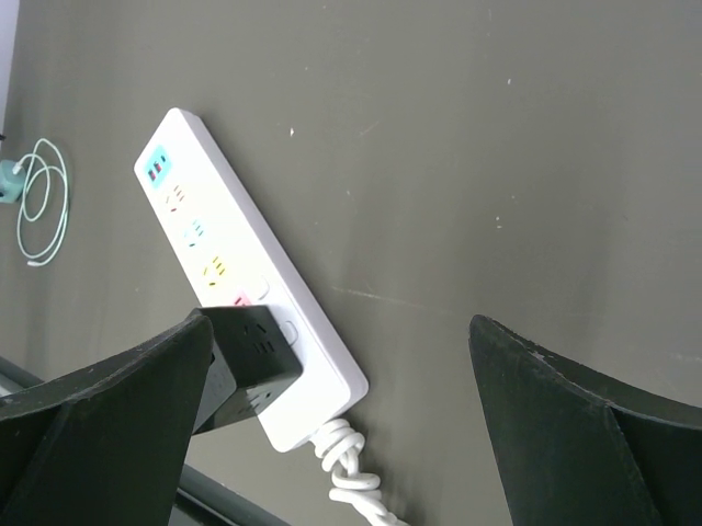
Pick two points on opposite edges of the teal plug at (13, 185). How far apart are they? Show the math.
True size ~ 5.5 cm
Edge pixels: (13, 162), (13, 202)
Apparent size = 202 - 162 = 40 px
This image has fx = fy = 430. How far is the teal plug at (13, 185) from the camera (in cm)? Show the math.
Distance from the camera = focal length * true size / apparent size = 430 * 5.5 / 40 = 59.1 cm
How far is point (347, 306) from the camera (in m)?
0.308
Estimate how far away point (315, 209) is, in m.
0.329
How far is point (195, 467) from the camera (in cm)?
38.0
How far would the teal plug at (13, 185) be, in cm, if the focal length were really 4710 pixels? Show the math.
Distance from the camera = focal length * true size / apparent size = 4710 * 5.5 / 40 = 647.6 cm
